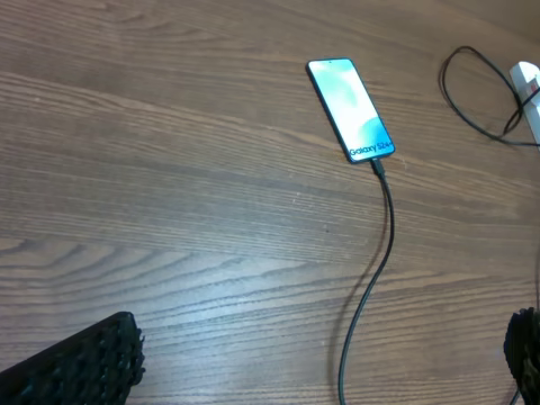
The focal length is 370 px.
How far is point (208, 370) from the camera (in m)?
0.32
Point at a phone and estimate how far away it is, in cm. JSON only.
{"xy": [356, 122], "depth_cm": 48.5}
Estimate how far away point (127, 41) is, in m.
0.41
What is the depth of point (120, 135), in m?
0.36
